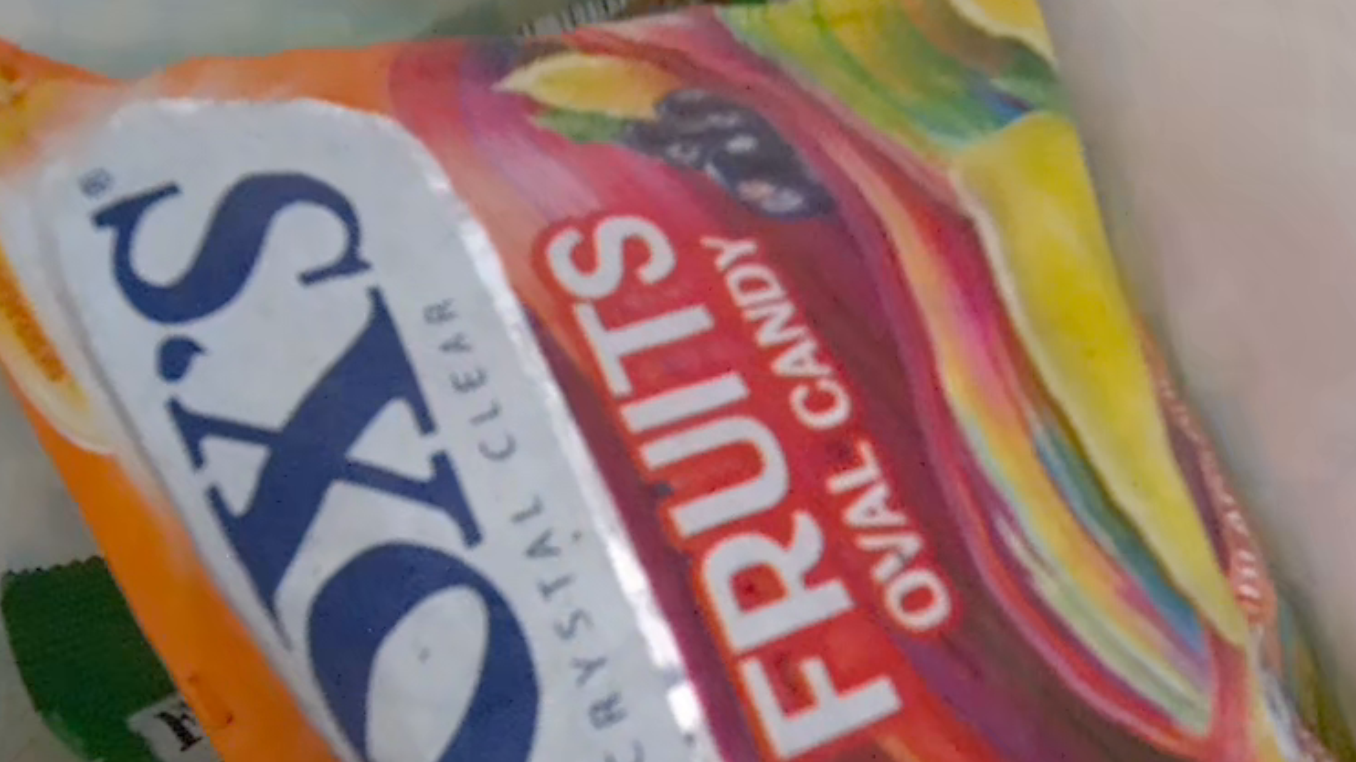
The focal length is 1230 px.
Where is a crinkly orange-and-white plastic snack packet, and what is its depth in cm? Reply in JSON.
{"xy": [640, 463], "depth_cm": 9.6}
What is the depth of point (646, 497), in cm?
9.5
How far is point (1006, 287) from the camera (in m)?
0.114
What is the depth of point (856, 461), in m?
0.101
